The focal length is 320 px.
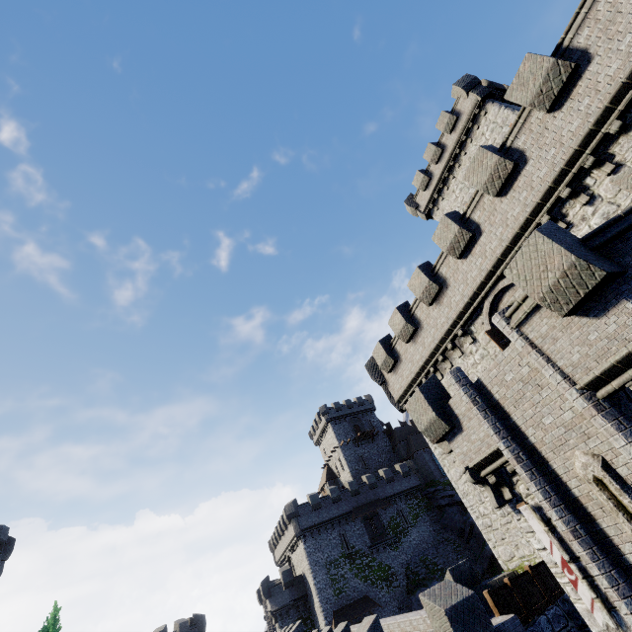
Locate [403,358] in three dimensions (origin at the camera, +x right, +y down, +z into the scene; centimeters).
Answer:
(539, 265, 1948)

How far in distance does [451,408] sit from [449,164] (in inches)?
963

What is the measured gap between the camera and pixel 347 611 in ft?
117

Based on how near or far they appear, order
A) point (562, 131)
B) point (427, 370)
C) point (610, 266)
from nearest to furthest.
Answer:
point (610, 266) < point (562, 131) < point (427, 370)

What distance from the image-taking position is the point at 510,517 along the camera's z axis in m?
14.2

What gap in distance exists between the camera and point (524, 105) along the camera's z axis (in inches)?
438

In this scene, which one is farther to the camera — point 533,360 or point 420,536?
point 420,536

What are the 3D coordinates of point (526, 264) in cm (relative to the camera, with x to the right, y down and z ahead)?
(536, -132, 803)

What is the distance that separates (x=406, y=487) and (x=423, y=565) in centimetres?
925

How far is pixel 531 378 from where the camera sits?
30.4 ft

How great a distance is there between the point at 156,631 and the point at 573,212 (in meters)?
58.3

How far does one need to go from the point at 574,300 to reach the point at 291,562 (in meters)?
52.5

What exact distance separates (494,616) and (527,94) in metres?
21.0

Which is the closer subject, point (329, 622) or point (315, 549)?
point (329, 622)

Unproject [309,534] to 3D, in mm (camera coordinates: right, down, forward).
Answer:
(-824, 28077, 40562)

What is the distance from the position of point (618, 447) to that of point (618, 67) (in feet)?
34.7

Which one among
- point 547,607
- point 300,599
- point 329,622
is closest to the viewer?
point 547,607

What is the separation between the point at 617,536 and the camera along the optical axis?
7.71 metres

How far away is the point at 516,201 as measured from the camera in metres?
12.2

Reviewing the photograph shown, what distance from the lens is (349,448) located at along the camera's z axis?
55969 millimetres

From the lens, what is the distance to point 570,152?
10.4 m

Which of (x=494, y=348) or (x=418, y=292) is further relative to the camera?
(x=418, y=292)

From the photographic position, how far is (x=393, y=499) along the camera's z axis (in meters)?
45.8
